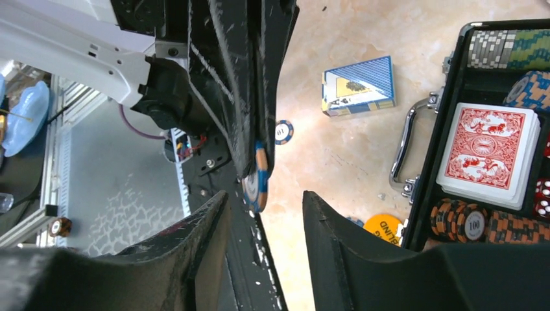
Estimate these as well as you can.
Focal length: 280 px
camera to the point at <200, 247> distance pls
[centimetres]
8
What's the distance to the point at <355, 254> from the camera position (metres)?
0.07
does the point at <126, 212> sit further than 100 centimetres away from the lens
No.
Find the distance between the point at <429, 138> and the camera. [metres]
0.33
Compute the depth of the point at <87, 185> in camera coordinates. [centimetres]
64
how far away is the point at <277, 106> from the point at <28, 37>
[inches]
12
